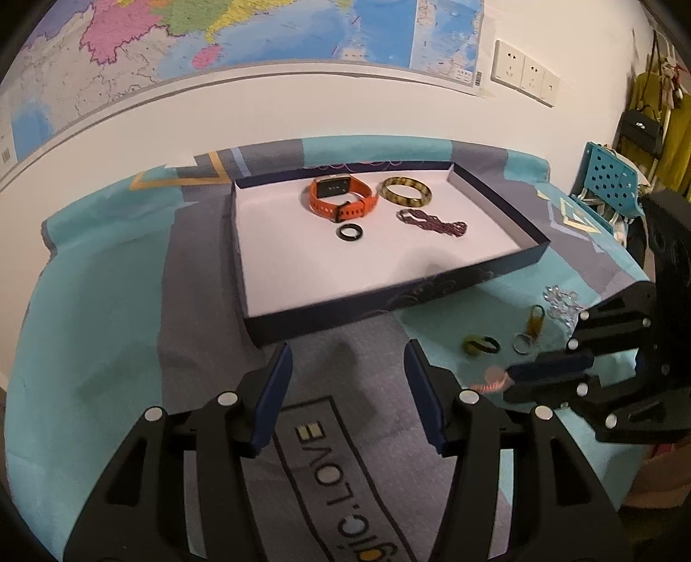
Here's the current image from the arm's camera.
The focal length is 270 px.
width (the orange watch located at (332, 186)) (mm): 70
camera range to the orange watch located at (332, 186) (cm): 27.6
